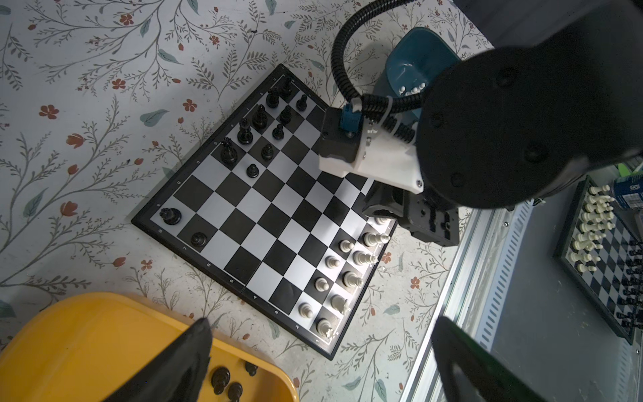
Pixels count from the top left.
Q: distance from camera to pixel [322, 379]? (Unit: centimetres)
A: 29.6 centimetres.
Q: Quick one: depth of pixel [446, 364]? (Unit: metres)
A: 0.084 metres.
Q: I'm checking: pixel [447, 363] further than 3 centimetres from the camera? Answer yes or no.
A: Yes.
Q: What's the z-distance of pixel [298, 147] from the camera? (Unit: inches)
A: 12.9 inches.
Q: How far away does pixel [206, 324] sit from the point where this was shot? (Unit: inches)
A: 3.6 inches.
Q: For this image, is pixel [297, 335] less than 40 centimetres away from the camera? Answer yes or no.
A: Yes.
